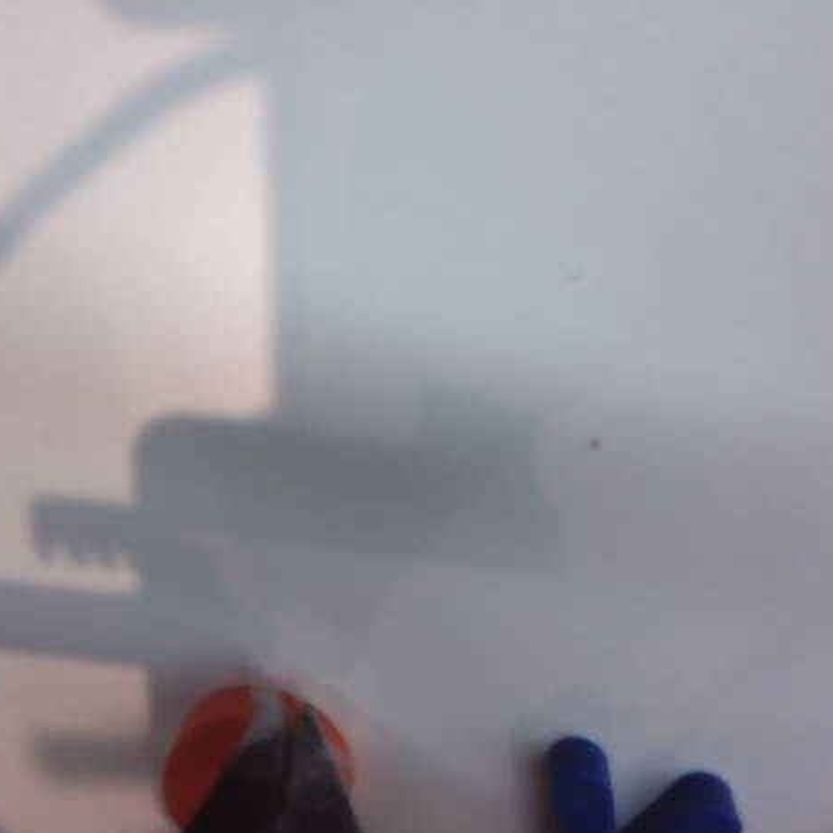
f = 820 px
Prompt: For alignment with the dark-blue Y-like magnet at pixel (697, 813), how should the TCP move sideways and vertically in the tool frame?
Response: 4.8 cm to the right, 1.1 cm down

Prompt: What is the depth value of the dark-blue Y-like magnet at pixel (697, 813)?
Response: 9.9 cm

